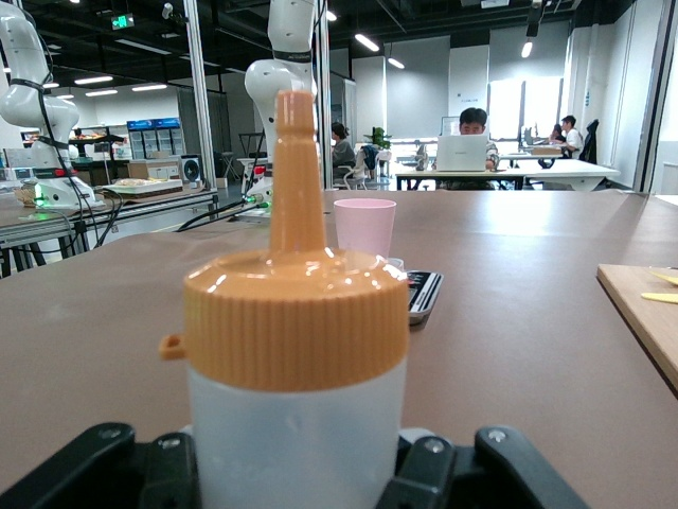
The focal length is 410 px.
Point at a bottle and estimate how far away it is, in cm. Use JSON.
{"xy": [292, 344], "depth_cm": 7.1}
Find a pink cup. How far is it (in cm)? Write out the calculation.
Location: (363, 217)
Endpoints: (335, 221), (392, 229)
Size in the image = √((392 − 335)² + (229 − 221)²) = 58 px
Real size ≈ 7.0 cm
Distance = focal length × real size ÷ size in the image = 410 × 7.0 ÷ 58 = 49.5 cm
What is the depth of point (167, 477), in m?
0.098
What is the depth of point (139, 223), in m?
1.680
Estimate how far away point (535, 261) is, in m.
0.657
